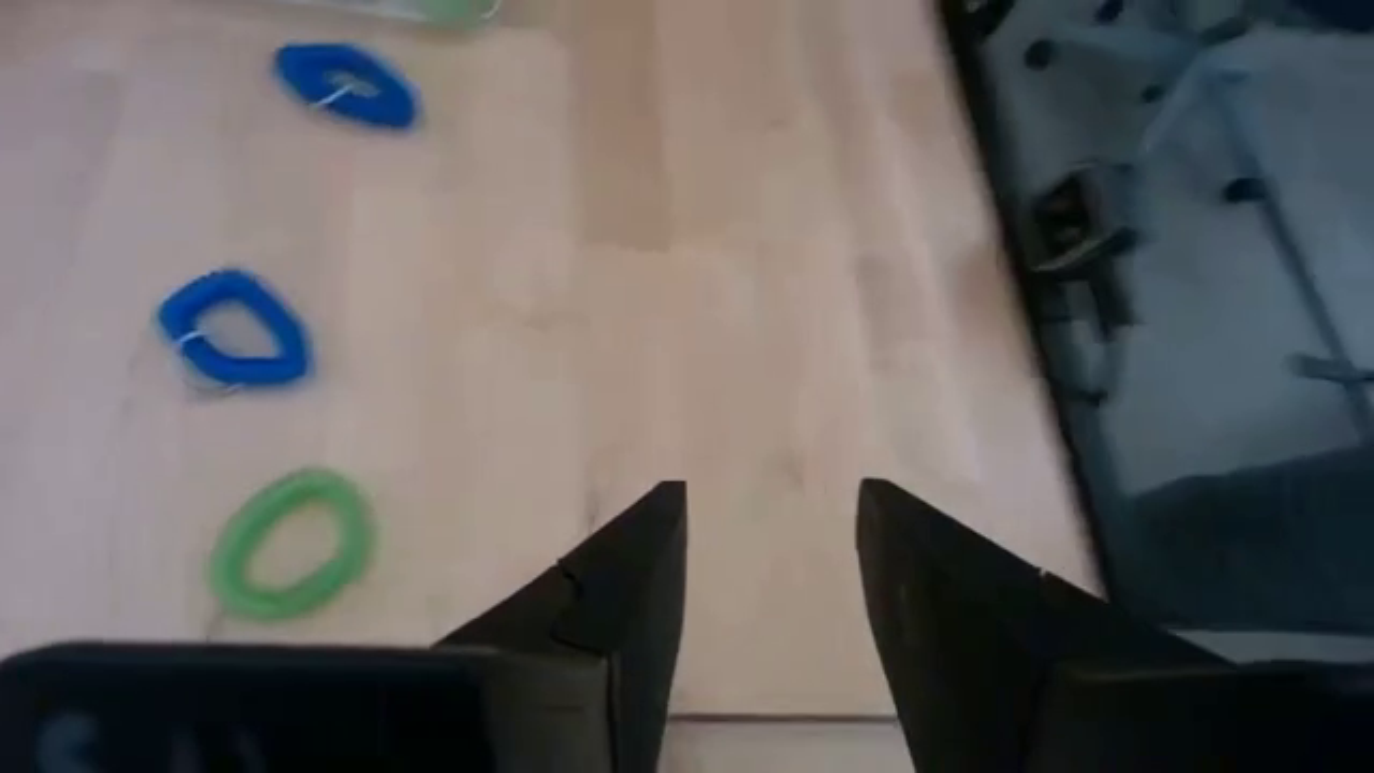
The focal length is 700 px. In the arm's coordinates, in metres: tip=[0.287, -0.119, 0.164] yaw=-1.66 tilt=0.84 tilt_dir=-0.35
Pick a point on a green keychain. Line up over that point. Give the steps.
Green keychain: pixel (312, 484)
Going straight down, the gripper lands at: (596, 640)
Gap right in the image ≈ -0.107 m
Gap up in the image ≈ 0.050 m
Image right, in the arm's axes = (cos(yaw), sin(yaw)) = (cos(-1.66), sin(-1.66)) = (-0.089, -0.996)
Image up, in the arm's axes = (-sin(yaw), cos(yaw)) = (0.996, -0.089)
Move = gap right × image right + gap up × image up = -0.107 × (-0.089, -0.996) + 0.050 × (0.996, -0.089) = (0.059, 0.102) m
New position = tip + move = (0.287, -0.119) + (0.059, 0.102) = (0.346, -0.017) m
Distance to move = √(0.059² + 0.102²) = 0.118 m
Lined up before the move (within 0.02 m)? 0.118 ≥ 0.02, so no
